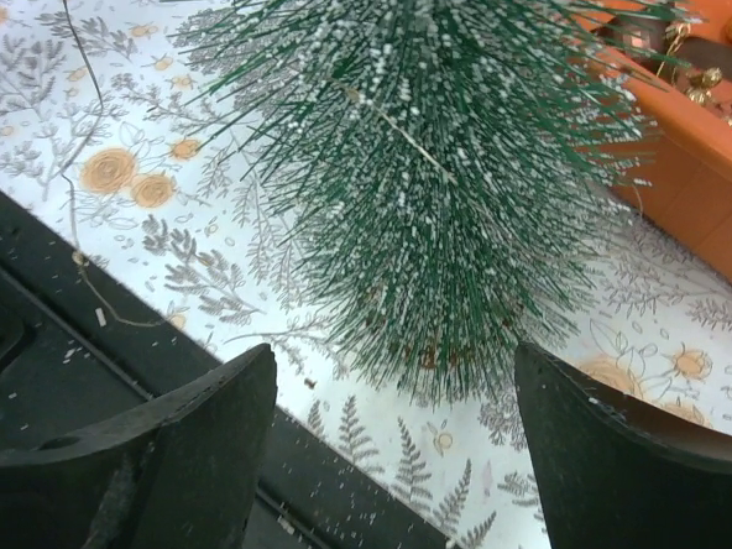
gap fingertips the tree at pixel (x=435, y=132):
69 mm
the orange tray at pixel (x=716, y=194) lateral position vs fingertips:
158 mm to the right
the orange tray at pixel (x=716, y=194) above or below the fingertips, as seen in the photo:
above
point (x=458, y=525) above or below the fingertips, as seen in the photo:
below
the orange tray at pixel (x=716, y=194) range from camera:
234 mm
